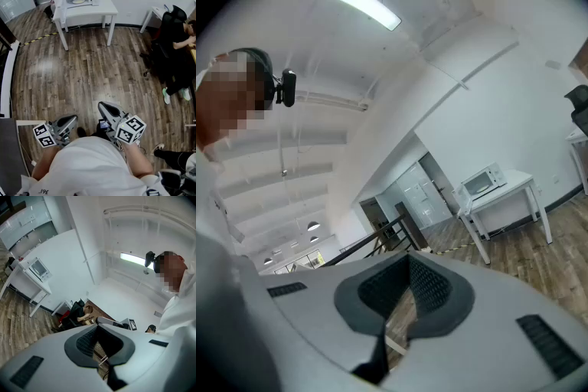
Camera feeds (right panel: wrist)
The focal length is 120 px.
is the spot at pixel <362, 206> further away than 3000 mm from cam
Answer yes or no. yes
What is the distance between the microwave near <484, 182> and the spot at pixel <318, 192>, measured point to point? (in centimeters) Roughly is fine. 567 cm
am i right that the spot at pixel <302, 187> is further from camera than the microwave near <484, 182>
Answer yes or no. yes
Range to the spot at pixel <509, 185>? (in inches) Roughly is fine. 29 in
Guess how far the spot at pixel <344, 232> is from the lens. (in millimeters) 5809 mm
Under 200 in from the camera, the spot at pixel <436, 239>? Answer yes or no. yes
